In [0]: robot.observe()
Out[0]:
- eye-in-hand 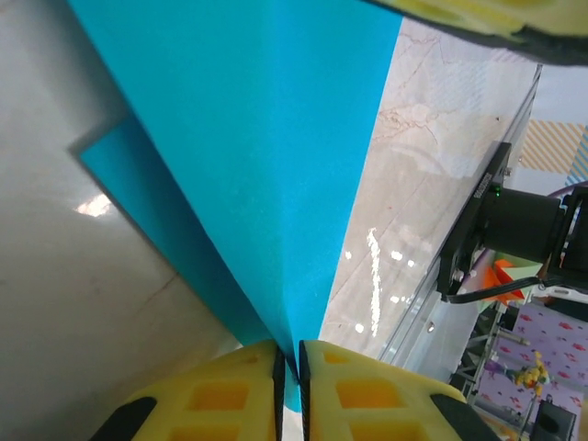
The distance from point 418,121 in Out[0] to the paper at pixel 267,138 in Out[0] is 12 cm.
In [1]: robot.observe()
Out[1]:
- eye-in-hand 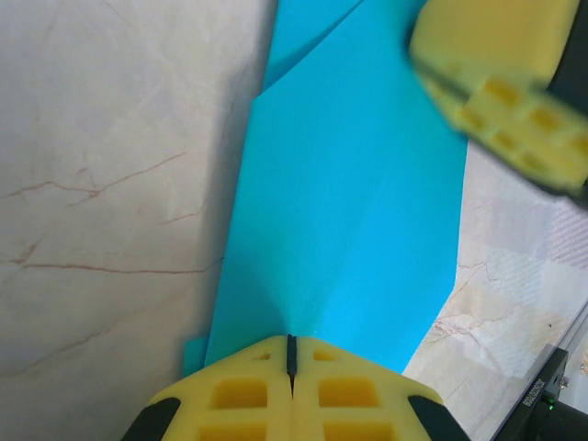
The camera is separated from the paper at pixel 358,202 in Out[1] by 10 cm.
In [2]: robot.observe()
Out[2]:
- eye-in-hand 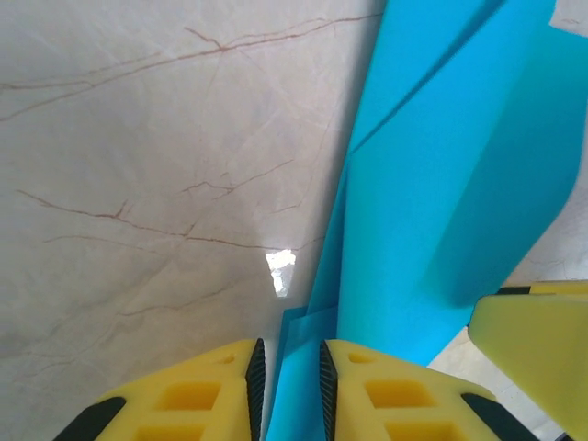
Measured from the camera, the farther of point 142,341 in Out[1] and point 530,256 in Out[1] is point 530,256 in Out[1].
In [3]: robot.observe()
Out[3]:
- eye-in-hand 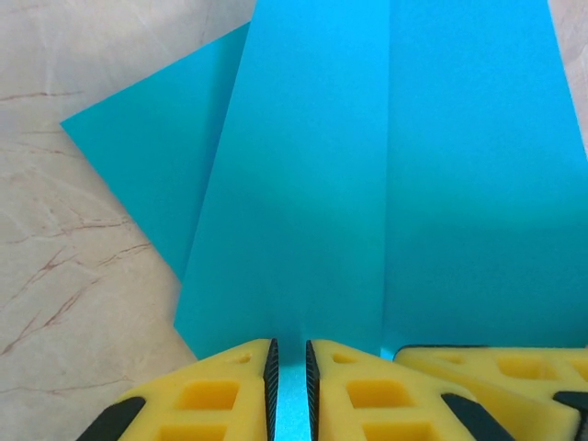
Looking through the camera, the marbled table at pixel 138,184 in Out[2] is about 7 cm away.
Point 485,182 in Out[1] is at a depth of 16 cm.
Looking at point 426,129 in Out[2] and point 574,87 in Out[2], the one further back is point 574,87 in Out[2].
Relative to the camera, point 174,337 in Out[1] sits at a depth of 7 cm.
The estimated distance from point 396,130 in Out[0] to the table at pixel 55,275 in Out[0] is 13 cm.
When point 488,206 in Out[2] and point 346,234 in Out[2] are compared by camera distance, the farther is point 488,206 in Out[2].
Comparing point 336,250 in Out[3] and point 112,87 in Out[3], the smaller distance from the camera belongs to point 112,87 in Out[3].
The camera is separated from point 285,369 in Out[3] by 10 cm.
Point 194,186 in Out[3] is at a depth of 8 cm.
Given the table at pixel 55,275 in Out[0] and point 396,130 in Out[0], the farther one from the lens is point 396,130 in Out[0].
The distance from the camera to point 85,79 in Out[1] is 5 cm.
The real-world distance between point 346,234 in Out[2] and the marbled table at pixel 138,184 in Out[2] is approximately 6 cm.
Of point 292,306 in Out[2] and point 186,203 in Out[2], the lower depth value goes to point 186,203 in Out[2].
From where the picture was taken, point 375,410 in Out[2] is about 6 cm away.
